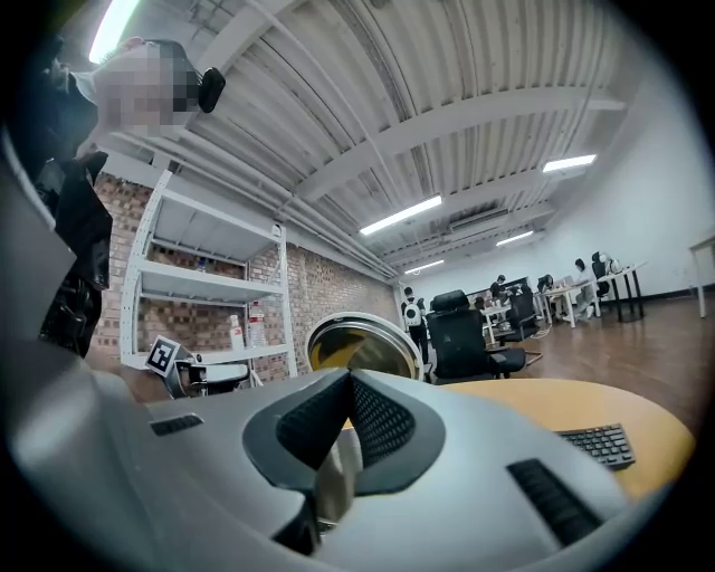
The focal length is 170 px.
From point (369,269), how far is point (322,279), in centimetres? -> Somewhere around 187.7 cm.
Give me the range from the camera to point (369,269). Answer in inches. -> Point (369,269) sits about 168.2 in away.
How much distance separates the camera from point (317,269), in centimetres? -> Estimated at 261.7 cm.
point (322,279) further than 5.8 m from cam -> nope
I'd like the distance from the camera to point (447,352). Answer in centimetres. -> About 134.5 cm from the camera.
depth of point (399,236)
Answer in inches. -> 145.4 in from the camera.
